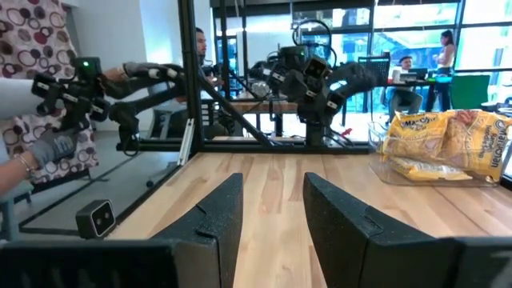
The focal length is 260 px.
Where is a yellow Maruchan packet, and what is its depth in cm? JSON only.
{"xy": [420, 171], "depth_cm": 53.2}
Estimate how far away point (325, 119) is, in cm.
65.1
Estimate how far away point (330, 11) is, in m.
3.182
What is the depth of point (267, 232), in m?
0.376
